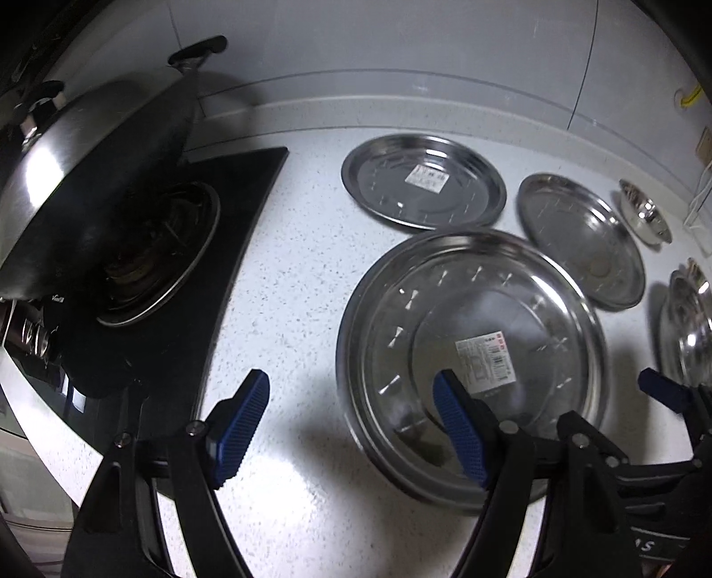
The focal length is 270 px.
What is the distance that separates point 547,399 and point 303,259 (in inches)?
8.54

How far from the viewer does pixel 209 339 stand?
17.9 cm

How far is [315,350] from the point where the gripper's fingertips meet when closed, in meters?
0.058

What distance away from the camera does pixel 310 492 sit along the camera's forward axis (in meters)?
0.134

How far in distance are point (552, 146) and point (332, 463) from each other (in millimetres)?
465

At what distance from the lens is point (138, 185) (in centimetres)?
13.4

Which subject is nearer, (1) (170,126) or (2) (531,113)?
(1) (170,126)

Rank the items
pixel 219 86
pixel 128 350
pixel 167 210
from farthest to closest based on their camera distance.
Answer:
pixel 219 86 > pixel 167 210 > pixel 128 350

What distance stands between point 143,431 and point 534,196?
1.429ft

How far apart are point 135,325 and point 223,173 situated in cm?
20.5

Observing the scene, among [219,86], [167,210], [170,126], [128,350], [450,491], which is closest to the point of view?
[450,491]

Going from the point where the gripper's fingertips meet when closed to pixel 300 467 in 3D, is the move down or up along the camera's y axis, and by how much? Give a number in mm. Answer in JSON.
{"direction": "down", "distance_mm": 71}

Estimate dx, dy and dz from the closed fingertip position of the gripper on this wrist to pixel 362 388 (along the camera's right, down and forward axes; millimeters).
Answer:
(7, 18, 24)

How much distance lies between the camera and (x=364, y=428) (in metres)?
0.142

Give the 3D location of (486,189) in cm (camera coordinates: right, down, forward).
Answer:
(14.1, -11.4, 24.5)

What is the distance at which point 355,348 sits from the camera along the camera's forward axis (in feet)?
0.533

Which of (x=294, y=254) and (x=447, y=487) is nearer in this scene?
(x=447, y=487)

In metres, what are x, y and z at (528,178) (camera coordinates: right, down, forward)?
(0.212, -0.144, 0.254)

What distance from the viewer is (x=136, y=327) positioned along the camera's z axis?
0.189 m

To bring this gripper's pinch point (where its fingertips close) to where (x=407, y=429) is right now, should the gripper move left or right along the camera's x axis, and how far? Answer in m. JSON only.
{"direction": "right", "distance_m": 0.033}

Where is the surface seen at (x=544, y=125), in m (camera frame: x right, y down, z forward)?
(0.275, -0.247, 0.255)

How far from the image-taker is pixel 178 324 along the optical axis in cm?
18.7

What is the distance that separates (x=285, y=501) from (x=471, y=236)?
24.4 cm

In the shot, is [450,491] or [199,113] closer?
[450,491]

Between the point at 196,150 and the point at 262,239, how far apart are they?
0.274 meters

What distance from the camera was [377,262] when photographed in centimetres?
19.4

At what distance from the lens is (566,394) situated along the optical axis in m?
0.143
